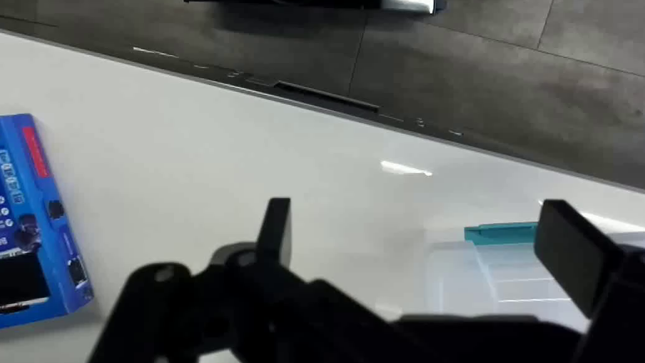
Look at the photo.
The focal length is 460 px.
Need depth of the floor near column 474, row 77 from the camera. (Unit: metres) roughly 1.11 m
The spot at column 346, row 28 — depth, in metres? roughly 1.11 m
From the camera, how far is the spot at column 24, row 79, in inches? roughly 18 in
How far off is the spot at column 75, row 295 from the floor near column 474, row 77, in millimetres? roughly 964 mm
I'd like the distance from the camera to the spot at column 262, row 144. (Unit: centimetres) roughly 44 cm
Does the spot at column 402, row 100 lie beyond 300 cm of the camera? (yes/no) no
